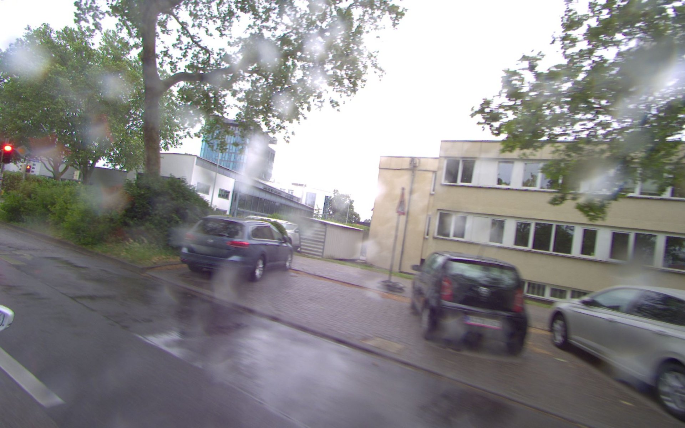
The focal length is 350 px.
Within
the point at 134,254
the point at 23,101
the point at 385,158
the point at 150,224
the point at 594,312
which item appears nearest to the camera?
the point at 594,312

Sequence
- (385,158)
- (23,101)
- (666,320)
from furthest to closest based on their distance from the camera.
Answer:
(23,101) > (385,158) > (666,320)

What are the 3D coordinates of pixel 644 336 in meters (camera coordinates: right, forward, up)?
(4.07, 4.78, -1.47)

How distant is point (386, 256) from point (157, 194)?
16058 millimetres

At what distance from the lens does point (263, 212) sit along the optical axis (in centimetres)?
7168

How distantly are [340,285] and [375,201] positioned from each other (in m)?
15.1

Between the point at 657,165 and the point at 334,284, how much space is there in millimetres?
8592

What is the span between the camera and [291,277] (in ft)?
33.9

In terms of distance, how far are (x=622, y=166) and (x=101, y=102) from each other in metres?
44.7

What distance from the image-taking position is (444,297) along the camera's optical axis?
5736 millimetres

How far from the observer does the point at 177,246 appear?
10343 millimetres

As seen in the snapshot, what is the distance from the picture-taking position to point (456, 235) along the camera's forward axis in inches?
724

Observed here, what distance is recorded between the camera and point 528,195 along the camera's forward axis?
1685cm

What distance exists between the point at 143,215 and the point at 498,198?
15.4m

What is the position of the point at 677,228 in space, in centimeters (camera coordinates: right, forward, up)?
(1343, 1417, -17)

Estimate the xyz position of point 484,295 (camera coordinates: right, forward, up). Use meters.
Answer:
(2.21, 5.53, -1.08)

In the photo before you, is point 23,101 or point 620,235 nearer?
point 620,235

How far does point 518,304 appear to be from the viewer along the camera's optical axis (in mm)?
5497

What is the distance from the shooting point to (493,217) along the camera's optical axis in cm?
1760

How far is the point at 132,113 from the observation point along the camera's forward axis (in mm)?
40791

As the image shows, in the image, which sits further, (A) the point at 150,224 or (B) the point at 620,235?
(B) the point at 620,235

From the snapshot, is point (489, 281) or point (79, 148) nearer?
point (489, 281)

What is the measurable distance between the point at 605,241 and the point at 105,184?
209 feet
